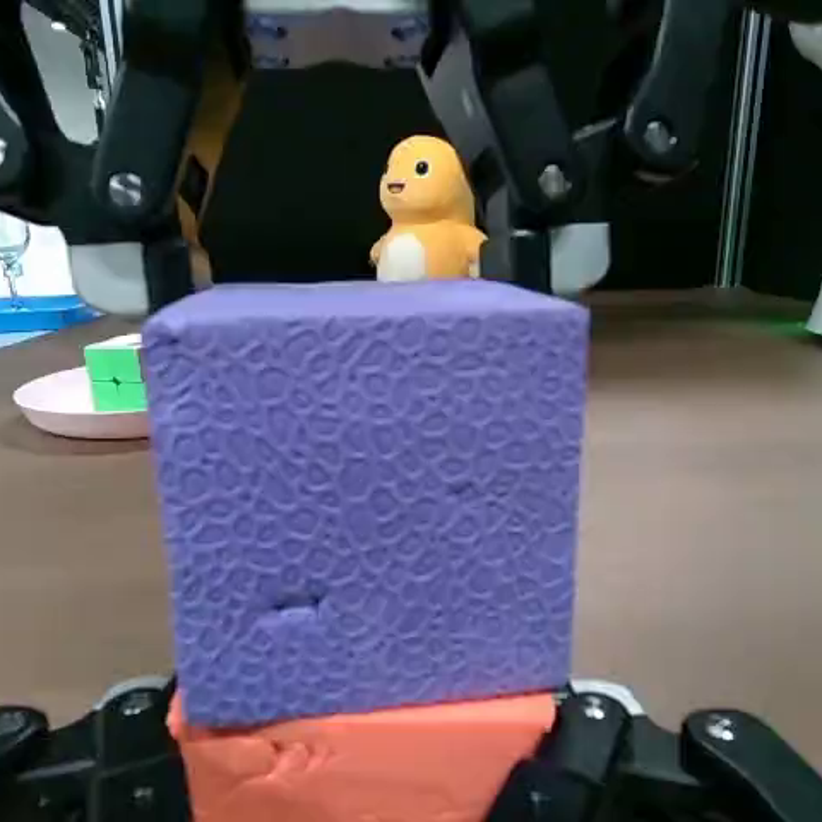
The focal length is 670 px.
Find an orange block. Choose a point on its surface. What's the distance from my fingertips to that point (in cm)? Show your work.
Where the fingertips would meet: at (382, 636), depth ~ 15.6 cm
Orange block: at (363, 764), depth ~ 9.5 cm
Forward = object depth - fingertip depth = 9.5 - 15.6 = -6.1 cm
Right of the fingertips ~ 0.1 cm
Down from the fingertips ~ -0.1 cm
Total distance = sqrt(forward**2 + right**2 + down**2) = sqrt((-6.1)**2 + 0.1**2 + (-0.1)**2) = 6.1 cm
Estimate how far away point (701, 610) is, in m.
0.23
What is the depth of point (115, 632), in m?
0.23
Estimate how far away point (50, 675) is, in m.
0.21
